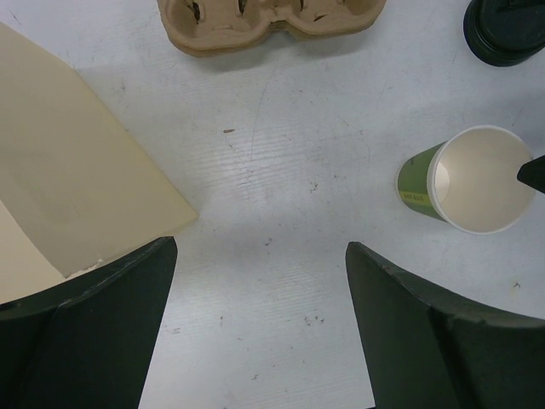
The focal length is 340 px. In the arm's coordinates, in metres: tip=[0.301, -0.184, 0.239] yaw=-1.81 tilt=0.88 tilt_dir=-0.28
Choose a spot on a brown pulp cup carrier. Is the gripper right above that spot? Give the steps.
Brown pulp cup carrier: at (203, 27)
Spot straight below the gripper: (259, 221)
Offset right in the picture ~ -0.060 m
Offset up in the picture ~ 0.200 m
Picture right, in the arm's axes = (cos(yaw), sin(yaw)) = (cos(-1.81), sin(-1.81)) = (-0.237, -0.972)
Picture up, in the arm's axes = (-sin(yaw), cos(yaw)) = (0.972, -0.237)
Move = offset right * picture right + offset up * picture up = -0.060 * (-0.237, -0.972) + 0.200 * (0.972, -0.237) = (0.209, 0.011) m
New position = tip + move = (0.301, -0.184) + (0.209, 0.011) = (0.510, -0.173) m
Length of the move = sqrt(0.209**2 + 0.011**2) = 0.209 m
Lined up (within 0.02 m)? 0.209 >= 0.02, so no
